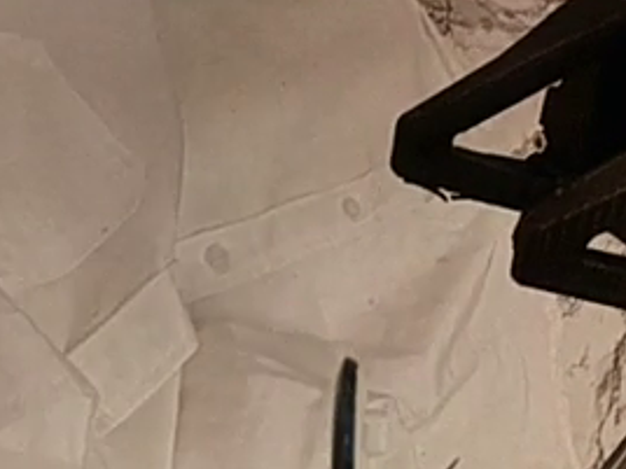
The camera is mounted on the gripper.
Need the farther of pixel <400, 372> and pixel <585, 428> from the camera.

Pixel <585, 428>.

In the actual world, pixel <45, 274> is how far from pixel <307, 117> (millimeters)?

200mm.

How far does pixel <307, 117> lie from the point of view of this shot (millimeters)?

429mm.

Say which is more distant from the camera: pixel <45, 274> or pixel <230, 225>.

Pixel <230, 225>.

